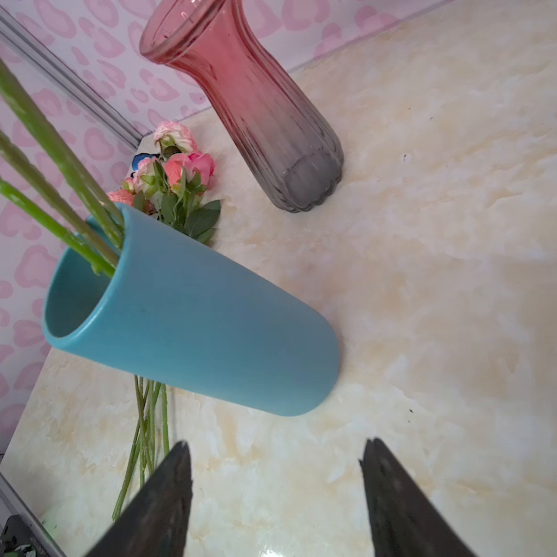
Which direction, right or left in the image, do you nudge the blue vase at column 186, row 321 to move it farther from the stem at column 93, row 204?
right
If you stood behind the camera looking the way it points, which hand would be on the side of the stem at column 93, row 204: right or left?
left
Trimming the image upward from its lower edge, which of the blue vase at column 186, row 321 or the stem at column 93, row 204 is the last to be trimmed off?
the stem
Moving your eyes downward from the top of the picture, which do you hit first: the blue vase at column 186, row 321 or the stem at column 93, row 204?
the stem
